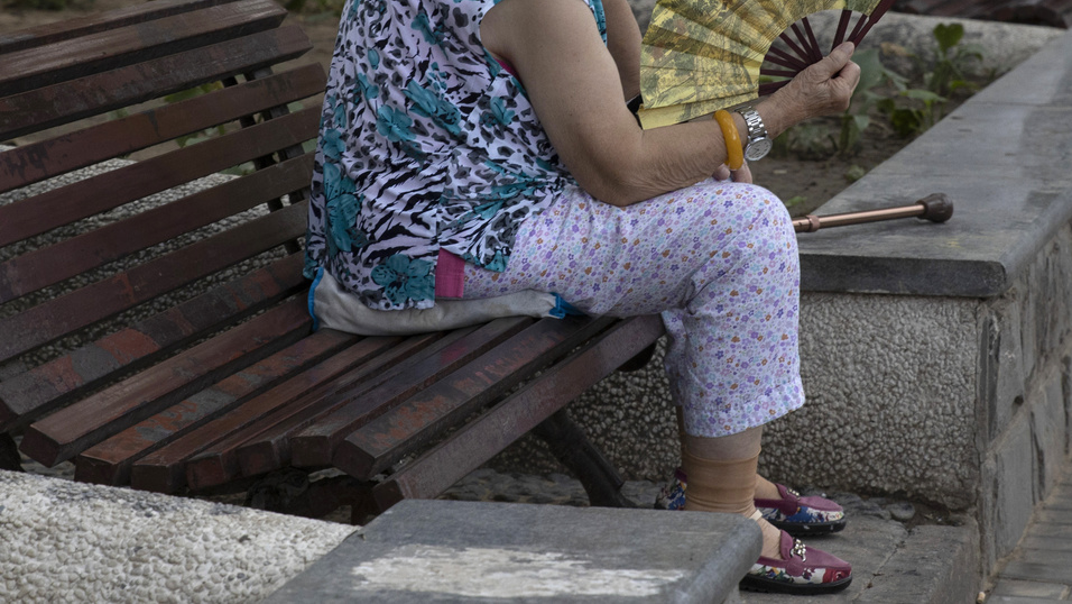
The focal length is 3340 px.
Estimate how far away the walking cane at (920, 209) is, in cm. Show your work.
Endpoints: (793, 218), (953, 206)
Physical size ≈ 29.7 cm
Size in pixels = √((953 - 793)² + (218 - 206)²) = 160 px
Distance from the camera = focal length × physical size / size in pixels = 3340 × 29.7 / 160 = 620.0 cm
